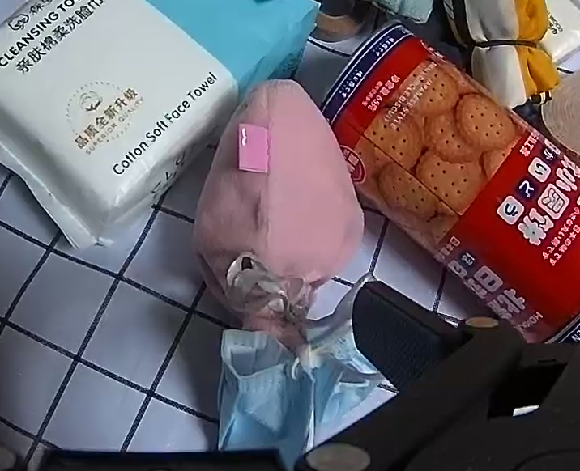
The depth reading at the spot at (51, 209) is 9 inches.
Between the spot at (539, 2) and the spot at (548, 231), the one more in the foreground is the spot at (548, 231).
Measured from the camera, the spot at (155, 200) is 10 inches away.
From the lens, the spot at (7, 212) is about 10 inches away.
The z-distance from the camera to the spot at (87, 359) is 9 inches.
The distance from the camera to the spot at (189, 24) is 9 inches.
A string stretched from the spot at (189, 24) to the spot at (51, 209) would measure 4 inches.
